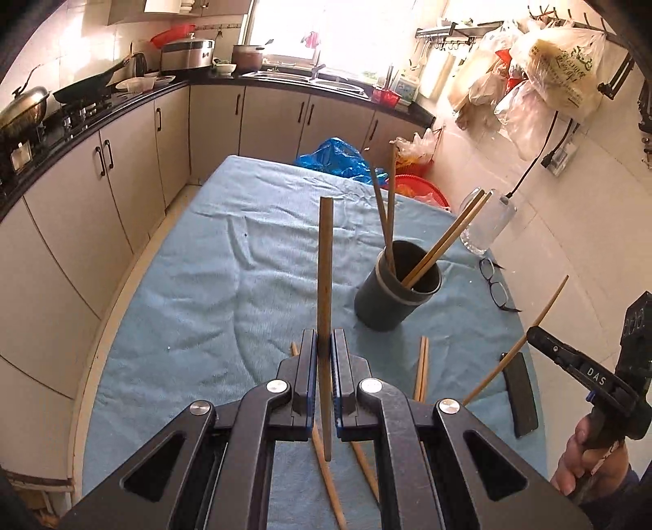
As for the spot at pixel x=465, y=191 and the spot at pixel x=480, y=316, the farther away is the spot at pixel x=465, y=191.
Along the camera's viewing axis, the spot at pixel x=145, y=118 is 75.0 centimeters out.
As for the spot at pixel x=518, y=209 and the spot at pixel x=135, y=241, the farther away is the spot at pixel x=135, y=241.
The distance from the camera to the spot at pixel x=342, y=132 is 127.6 centimeters.
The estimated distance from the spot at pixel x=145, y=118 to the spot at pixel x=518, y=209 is 150.7 centimeters.
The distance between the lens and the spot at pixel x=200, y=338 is 25.8 centimeters.
